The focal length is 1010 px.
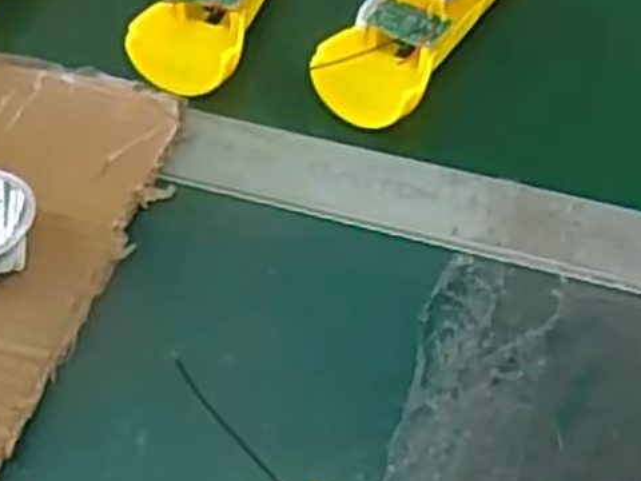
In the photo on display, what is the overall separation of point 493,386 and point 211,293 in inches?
4.57

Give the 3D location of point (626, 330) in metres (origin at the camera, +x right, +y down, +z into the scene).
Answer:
(0.120, 0.035, 0.392)

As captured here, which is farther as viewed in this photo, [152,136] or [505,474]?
[152,136]

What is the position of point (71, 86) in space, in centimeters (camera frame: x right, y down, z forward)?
(-11.3, -7.0, 46.3)

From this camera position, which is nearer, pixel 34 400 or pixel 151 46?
pixel 34 400

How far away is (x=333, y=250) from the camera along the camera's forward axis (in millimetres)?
417

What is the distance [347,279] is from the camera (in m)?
0.407

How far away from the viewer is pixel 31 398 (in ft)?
1.206

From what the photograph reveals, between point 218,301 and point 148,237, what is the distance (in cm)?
4.3

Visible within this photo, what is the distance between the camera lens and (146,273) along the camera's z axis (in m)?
0.405

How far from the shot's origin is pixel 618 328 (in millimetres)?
392

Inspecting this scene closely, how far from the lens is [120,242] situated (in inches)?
16.18

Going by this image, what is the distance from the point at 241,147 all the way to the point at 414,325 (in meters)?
0.117

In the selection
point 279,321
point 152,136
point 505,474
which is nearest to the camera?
point 505,474

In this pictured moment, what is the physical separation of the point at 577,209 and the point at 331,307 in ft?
0.382

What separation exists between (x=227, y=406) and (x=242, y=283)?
2.16 inches

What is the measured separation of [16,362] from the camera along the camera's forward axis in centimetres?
37.5

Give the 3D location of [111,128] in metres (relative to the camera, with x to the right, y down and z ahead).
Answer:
(-0.091, -0.049, 0.445)

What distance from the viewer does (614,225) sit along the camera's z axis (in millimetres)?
422

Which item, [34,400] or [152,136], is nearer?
[34,400]

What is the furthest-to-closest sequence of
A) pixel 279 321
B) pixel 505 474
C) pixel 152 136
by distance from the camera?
pixel 152 136 → pixel 279 321 → pixel 505 474

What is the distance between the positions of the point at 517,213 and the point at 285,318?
111 millimetres

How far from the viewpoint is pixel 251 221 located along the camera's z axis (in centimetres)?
42.2
